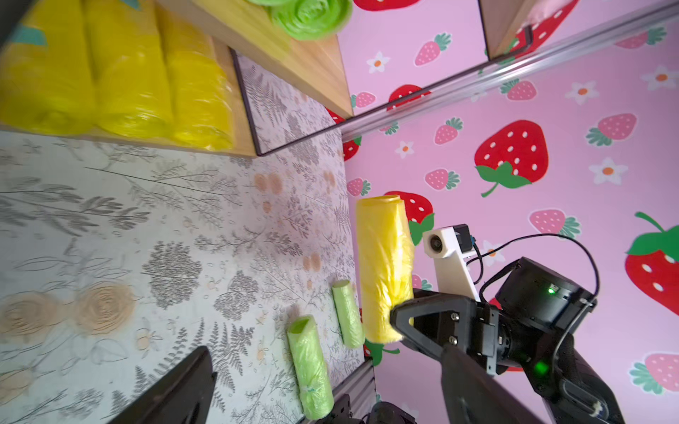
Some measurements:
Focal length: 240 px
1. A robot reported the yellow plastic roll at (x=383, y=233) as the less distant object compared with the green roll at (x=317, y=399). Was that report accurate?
yes
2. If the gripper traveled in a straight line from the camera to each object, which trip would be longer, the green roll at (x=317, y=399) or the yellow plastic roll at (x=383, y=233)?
the green roll
